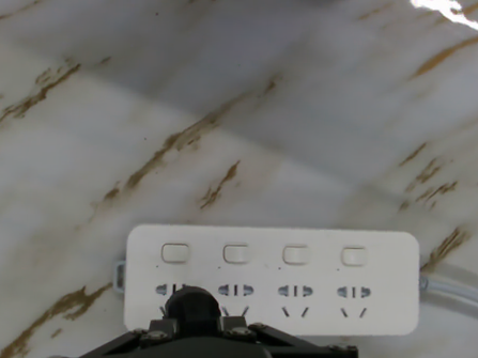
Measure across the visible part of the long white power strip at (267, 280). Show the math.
True size ~ 20.2 cm
Opposite edges: (125, 276), (418, 285)
Apparent size = sqrt((418 - 125)**2 + (285 - 276)**2) = 293 px
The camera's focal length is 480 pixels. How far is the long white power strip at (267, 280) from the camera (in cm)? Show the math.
Depth = focal length * true size / apparent size = 480 * 20.2 / 293 = 33.1 cm
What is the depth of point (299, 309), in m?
0.328
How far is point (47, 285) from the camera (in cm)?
33.3
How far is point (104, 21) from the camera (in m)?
0.345
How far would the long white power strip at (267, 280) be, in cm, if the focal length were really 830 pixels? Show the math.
Depth = focal length * true size / apparent size = 830 * 20.2 / 293 = 57.2 cm
